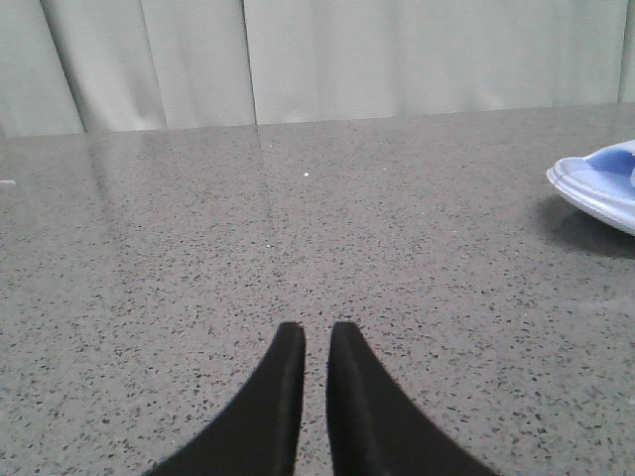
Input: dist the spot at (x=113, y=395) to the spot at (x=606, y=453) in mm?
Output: 199 millimetres.
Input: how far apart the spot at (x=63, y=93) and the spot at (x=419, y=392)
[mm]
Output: 605 millimetres.
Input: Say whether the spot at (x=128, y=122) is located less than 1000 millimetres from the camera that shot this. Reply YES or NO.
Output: YES.
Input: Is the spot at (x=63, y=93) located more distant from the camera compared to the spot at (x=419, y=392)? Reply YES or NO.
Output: YES.
